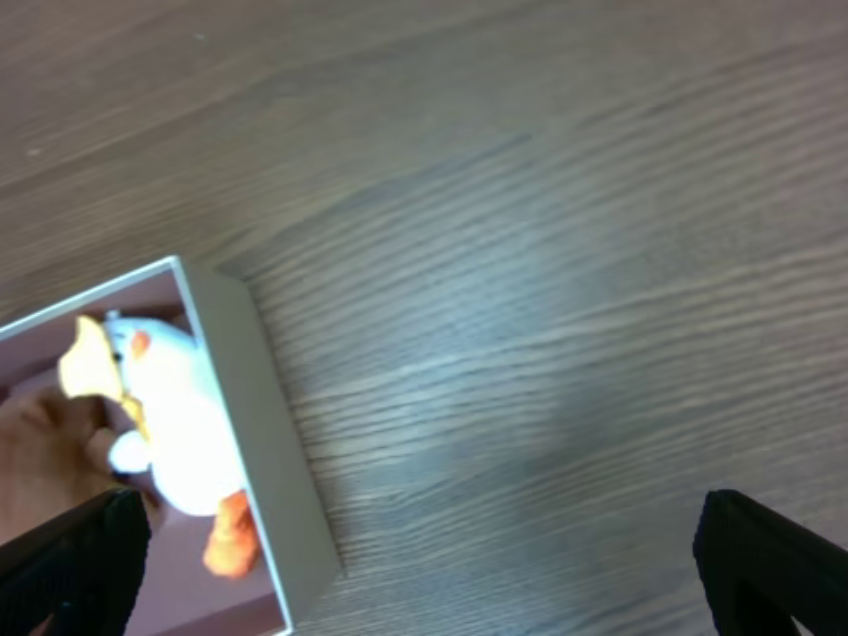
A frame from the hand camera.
The brown plush sits 12.0 in from the gripper's fingertips.
